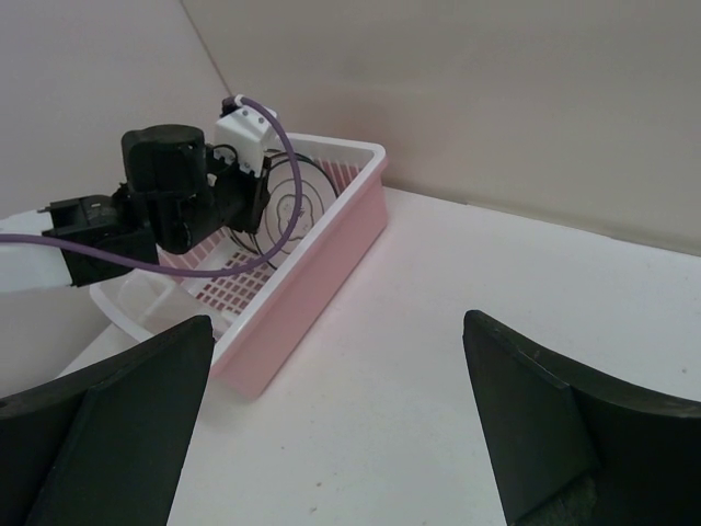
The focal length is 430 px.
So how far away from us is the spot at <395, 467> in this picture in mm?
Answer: 498 millimeters.
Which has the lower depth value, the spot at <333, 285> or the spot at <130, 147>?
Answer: The spot at <130, 147>.
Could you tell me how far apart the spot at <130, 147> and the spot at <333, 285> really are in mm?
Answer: 363 millimeters.
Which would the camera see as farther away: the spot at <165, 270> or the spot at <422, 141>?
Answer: The spot at <422, 141>.
